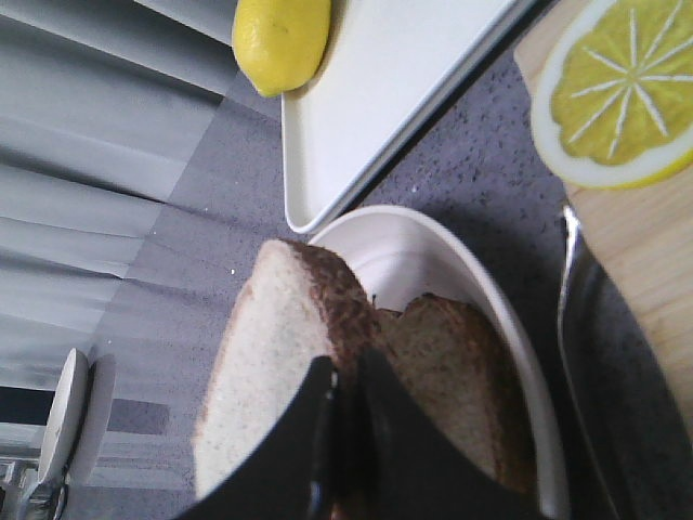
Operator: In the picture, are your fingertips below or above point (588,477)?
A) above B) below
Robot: A
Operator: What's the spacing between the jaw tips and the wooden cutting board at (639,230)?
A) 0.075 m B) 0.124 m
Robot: A
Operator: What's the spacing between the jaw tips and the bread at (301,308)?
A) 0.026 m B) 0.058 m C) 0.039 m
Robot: C
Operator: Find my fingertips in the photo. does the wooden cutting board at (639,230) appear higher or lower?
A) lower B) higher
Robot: B
